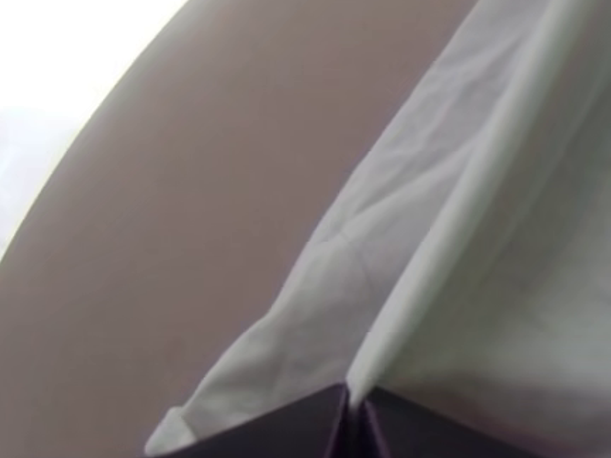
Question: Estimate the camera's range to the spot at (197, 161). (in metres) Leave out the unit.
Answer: 0.243

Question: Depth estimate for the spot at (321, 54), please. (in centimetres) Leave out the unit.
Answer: 23.7

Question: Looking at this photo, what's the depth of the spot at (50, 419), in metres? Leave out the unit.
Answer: 0.217

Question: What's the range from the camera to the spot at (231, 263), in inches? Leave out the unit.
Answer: 8.0

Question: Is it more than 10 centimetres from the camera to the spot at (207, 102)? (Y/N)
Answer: Y

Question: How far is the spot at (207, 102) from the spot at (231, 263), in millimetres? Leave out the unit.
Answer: 107

